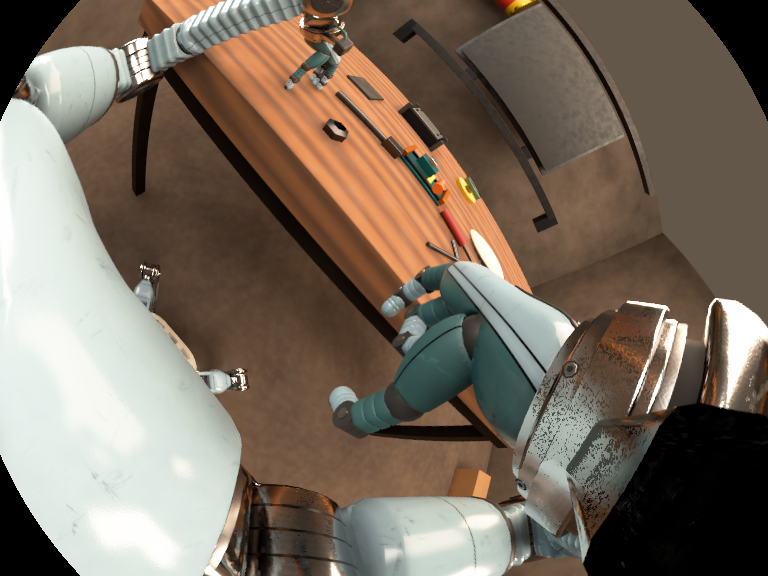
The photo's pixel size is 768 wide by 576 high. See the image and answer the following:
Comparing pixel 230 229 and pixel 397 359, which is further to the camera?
pixel 397 359

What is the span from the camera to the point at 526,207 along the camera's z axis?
2.62m

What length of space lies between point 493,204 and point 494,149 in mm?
688

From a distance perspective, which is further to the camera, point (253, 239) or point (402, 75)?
point (402, 75)

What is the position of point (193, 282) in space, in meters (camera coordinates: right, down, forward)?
(-0.736, -0.021, 0.782)

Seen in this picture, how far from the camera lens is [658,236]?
1.85 meters

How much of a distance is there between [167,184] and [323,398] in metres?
1.21

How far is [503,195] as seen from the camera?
2657 millimetres

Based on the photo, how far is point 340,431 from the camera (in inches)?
40.21

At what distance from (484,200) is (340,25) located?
297.5 cm

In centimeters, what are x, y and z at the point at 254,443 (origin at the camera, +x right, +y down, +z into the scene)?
(-49.0, 58.9, 74.1)

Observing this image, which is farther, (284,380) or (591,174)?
(591,174)

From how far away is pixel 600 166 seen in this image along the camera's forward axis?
6.189 ft

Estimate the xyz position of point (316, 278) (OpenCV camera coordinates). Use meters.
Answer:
(-0.338, -0.048, 1.232)

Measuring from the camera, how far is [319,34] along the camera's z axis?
0.22 metres

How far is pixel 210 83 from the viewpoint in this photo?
23.7 cm

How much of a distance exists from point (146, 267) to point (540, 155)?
8.197ft

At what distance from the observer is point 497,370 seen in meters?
0.06

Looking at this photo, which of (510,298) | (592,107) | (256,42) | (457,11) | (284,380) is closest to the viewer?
(510,298)

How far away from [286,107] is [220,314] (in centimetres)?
81.3

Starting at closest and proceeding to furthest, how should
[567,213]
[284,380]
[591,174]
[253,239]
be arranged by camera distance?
[284,380] → [253,239] → [591,174] → [567,213]

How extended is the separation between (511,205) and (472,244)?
258.8 centimetres

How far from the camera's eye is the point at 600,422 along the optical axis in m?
0.03
